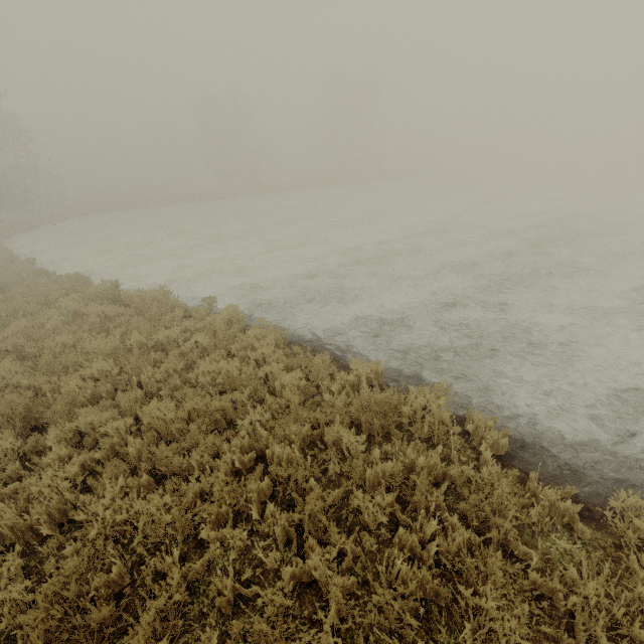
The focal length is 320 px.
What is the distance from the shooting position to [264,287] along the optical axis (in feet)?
36.8

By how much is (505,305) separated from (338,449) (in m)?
6.21

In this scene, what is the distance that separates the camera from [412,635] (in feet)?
8.33

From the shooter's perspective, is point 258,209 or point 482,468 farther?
point 258,209

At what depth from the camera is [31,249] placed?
2278 cm

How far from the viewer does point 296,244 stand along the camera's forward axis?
17234 millimetres

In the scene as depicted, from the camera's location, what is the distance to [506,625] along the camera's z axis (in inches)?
87.3

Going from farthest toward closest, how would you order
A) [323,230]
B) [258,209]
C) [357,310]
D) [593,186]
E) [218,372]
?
[258,209] > [593,186] > [323,230] > [357,310] > [218,372]

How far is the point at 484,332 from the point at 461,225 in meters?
11.7

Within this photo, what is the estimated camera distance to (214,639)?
102 inches

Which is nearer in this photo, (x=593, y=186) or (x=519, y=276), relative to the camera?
(x=519, y=276)

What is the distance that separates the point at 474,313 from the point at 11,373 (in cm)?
1024

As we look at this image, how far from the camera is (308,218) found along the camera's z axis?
25.2 m

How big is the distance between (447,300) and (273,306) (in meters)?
4.92

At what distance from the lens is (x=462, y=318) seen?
25.5 feet

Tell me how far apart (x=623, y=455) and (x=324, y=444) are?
12.7 feet

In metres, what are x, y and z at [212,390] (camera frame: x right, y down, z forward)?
(-1.99, 1.26, 5.86)

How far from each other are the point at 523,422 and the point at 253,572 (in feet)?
13.5

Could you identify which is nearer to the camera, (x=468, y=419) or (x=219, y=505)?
(x=219, y=505)

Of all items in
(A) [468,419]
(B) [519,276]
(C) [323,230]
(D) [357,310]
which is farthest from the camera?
(C) [323,230]

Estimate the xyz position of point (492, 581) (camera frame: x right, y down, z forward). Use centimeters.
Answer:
(138, 210, 260)

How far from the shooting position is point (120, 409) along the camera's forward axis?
5254 millimetres
